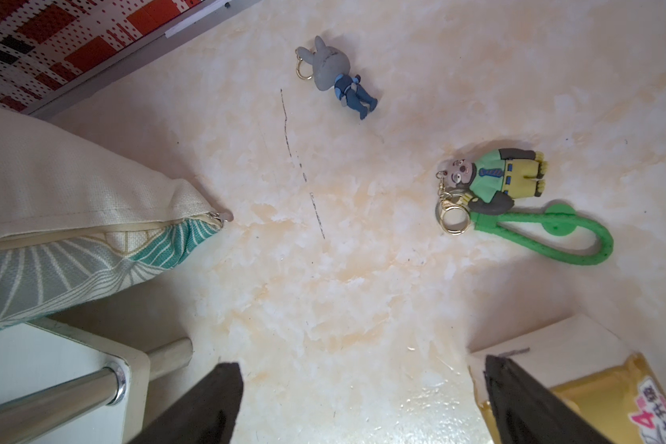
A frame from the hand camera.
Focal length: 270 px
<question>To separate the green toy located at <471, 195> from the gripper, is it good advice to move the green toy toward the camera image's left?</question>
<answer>No</answer>
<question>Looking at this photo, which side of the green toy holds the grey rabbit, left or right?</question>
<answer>Left</answer>
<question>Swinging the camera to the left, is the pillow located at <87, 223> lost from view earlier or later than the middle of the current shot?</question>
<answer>Later</answer>
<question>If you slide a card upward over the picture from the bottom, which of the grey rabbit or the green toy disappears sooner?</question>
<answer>The green toy</answer>
